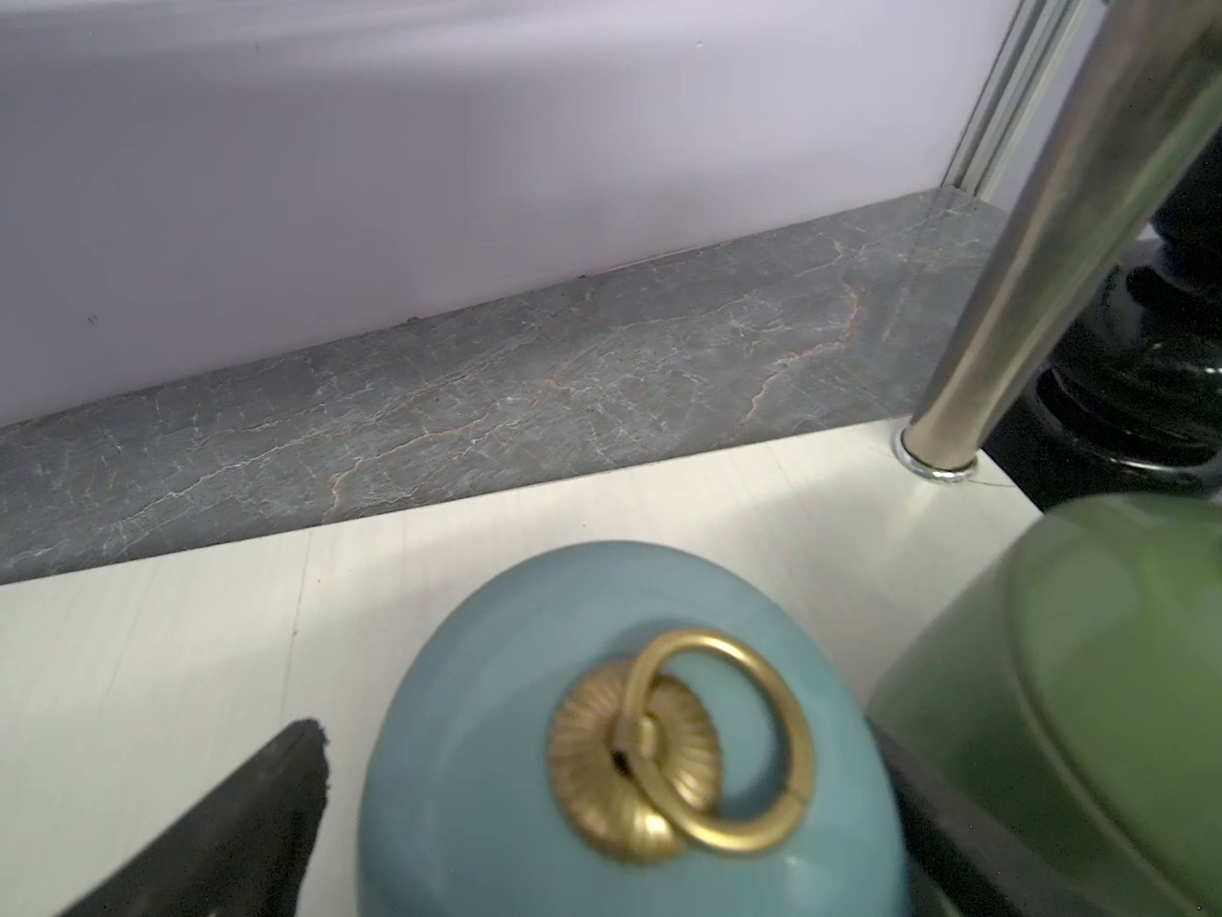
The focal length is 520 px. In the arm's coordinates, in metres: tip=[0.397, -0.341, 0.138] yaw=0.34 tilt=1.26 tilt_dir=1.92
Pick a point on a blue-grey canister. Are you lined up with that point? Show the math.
Blue-grey canister: at (621, 721)
Going straight down, the gripper lands at: (568, 748)
Offset right in the image ≈ 0.008 m
Offset up in the image ≈ -0.008 m, ignoring height (the point only appears above the landing spot because of the viewpoint)
Image right, in the arm's axes = (cos(yaw), sin(yaw)) = (cos(0.34), sin(0.34)) = (0.943, 0.333)
Image up, in the arm's axes = (-sin(yaw), cos(yaw)) = (-0.333, 0.943)
Move = offset right * image right + offset up * image up = 0.008 * (0.943, 0.333) + (-0.008) * (-0.333, 0.943) = (0.010, -0.005) m
Goal = tip + move = (0.397, -0.341) + (0.010, -0.005) = (0.407, -0.346) m
Distance to move = sqrt(0.010^2 + (-0.005)^2) = 0.011 m
Lined up (within 0.02 m)? 0.011 < 0.02, so yes
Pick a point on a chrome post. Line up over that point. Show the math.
Chrome post: at (1048, 239)
Going straight down, the gripper lands at: (568, 748)
Offset right in the image ≈ 0.139 m
Offset up in the image ≈ 0.114 m
Image right, in the arm's axes = (cos(yaw), sin(yaw)) = (cos(0.34), sin(0.34)) = (0.943, 0.333)
Image up, in the arm's axes = (-sin(yaw), cos(yaw)) = (-0.333, 0.943)
Move = offset right * image right + offset up * image up = 0.139 * (0.943, 0.333) + 0.114 * (-0.333, 0.943) = (0.093, 0.154) m
Goal = tip + move = (0.397, -0.341) + (0.093, 0.154) = (0.490, -0.187) m
Distance to move = sqrt(0.093^2 + 0.154^2) = 0.180 m
Lined up before the move (within 0.02 m)? 0.180 >= 0.02, so no
